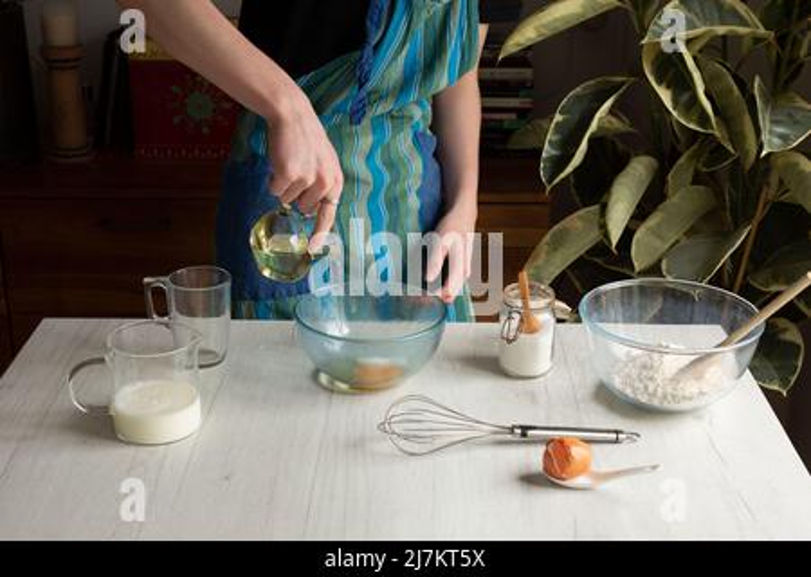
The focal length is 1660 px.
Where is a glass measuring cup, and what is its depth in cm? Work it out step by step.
Position in the image: (148, 383)
Edge pixels: (137, 442), (159, 320)
Apparent size = √((159 - 137)² + (442 - 320)²) = 124 px
Actual size ≈ 13.0 cm
Depth = focal length × actual size / apparent size = 1660 × 13.0 / 124 = 174.0 cm
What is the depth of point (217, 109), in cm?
286.6
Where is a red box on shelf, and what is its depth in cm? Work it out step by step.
Position in the image: (177, 110)
Edge pixels: (130, 56), (222, 157)
Apparent size = √((222 - 130)² + (157 - 56)²) = 137 px
Actual size ≈ 23.6 cm
Depth = focal length × actual size / apparent size = 1660 × 23.6 / 137 = 286.0 cm
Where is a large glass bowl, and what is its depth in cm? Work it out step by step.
Position in the image: (667, 341)
Edge pixels: (586, 329), (752, 354)
Apparent size = √((752 - 586)² + (354 - 329)²) = 168 px
Actual size ≈ 19.3 cm
Depth = focal length × actual size / apparent size = 1660 × 19.3 / 168 = 190.7 cm
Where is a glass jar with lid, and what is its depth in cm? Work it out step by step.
Position in the image: (521, 341)
Edge pixels: (523, 377), (530, 283)
Apparent size = √((530 - 523)² + (377 - 283)²) = 94 px
Actual size ≈ 10.4 cm
Depth = focal length × actual size / apparent size = 1660 × 10.4 / 94 = 183.7 cm
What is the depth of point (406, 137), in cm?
211.3
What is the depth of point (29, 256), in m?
2.83
